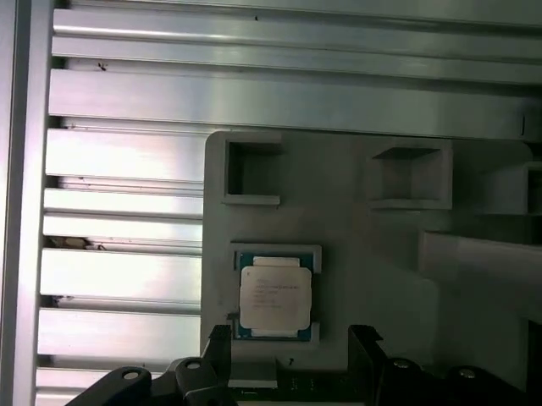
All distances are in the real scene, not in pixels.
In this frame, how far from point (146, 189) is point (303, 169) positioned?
0.105 metres

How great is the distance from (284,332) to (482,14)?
0.248 metres

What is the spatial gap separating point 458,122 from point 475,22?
0.069m

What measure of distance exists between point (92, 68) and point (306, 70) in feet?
0.474

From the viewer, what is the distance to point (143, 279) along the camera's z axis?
0.726 feet

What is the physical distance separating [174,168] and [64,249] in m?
0.090

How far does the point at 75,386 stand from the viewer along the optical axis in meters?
0.222

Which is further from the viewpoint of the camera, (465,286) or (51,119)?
(51,119)

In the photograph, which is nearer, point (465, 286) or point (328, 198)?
point (465, 286)

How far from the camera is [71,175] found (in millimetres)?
220

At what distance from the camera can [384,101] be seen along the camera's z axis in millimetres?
223

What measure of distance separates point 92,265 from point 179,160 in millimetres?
90

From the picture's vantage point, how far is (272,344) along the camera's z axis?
0.671 feet

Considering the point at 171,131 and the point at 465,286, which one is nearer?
the point at 465,286

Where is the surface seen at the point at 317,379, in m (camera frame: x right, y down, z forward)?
(0.030, 0.109, 0.211)

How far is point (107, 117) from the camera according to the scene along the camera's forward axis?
0.720ft

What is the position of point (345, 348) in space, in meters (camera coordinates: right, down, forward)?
(0.050, 0.092, 0.218)

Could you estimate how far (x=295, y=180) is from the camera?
0.709 feet

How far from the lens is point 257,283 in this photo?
20.1 cm

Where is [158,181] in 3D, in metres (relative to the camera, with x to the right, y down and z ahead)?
(-0.073, -0.018, 0.221)

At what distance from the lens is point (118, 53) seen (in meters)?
0.221
